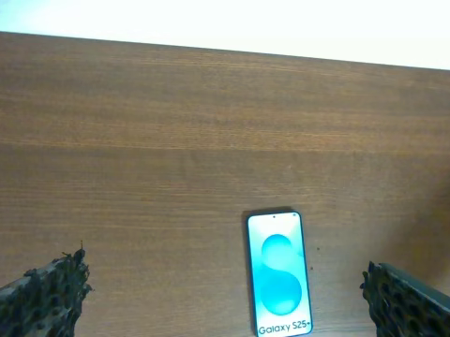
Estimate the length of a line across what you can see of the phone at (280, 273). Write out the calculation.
Physical span ≈ 7.4 cm
Endpoints: (251, 277), (306, 271)
Span in the image = √((306 − 251)² + (277 − 271)²) = 55 px
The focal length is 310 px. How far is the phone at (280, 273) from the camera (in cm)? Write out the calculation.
Distance from the camera = focal length × physical span ÷ span in the image = 310 × 7.4 ÷ 55 = 41.7 cm
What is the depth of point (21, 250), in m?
0.35
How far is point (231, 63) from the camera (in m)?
0.44
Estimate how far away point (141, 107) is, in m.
0.41
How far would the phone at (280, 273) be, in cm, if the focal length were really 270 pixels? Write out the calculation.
Distance from the camera = focal length × physical span ÷ span in the image = 270 × 7.4 ÷ 55 = 36.3 cm
